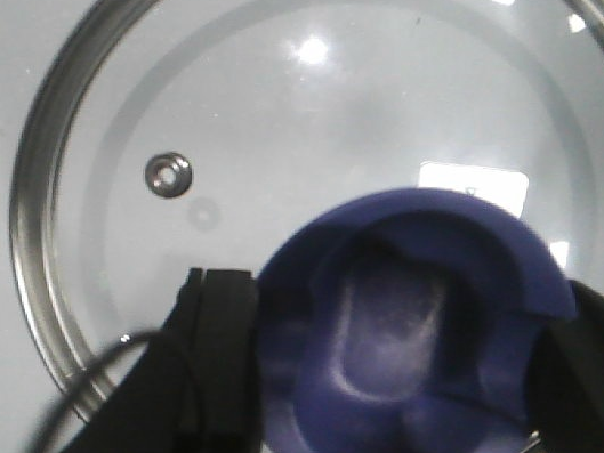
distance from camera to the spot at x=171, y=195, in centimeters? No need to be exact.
About 17 centimeters.
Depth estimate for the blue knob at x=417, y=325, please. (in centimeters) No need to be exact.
About 10 centimeters.
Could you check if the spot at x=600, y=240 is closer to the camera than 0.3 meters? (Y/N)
Y.
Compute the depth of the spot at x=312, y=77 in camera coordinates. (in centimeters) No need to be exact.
About 17 centimeters.
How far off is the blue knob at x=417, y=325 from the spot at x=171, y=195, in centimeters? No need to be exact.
About 10 centimeters.
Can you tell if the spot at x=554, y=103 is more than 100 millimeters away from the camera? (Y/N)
Y.
